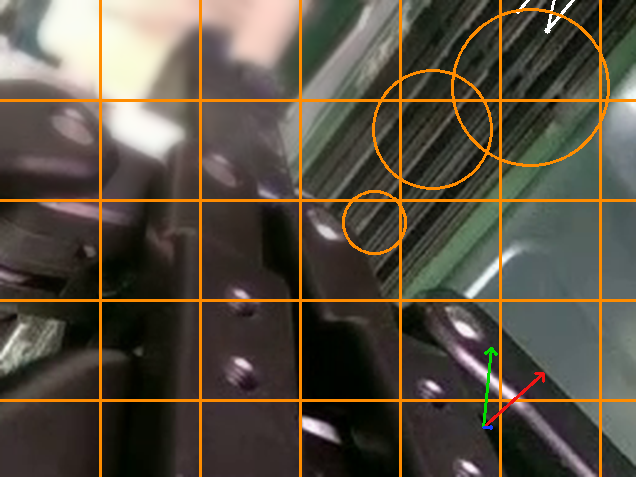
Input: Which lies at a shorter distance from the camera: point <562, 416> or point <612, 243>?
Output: Point <562, 416>.
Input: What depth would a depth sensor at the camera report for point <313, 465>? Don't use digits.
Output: Nine centimetres.
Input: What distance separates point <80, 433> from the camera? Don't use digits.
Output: Eight centimetres.
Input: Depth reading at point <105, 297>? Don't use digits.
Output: Eleven centimetres.
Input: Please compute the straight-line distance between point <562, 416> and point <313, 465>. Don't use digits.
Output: Four centimetres.
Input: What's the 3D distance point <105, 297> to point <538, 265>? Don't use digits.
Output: Thirteen centimetres.
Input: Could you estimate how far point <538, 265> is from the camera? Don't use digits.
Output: Twenty-two centimetres.
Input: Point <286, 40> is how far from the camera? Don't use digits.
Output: Eighteen centimetres.
